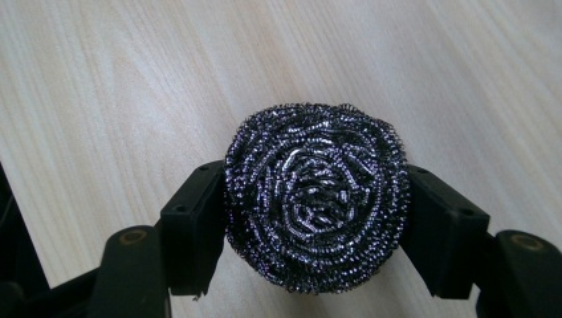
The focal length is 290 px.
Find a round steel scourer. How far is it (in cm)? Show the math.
Location: (317, 192)
Edge pixels: (316, 105), (316, 293)
Size in the image = 293 − 105 = 188 px
Actual size ≈ 4.8 cm
Distance from the camera = focal length × actual size ÷ size in the image = 290 × 4.8 ÷ 188 = 7.4 cm
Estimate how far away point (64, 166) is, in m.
0.129
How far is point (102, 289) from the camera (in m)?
0.050
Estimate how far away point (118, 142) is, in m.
0.127
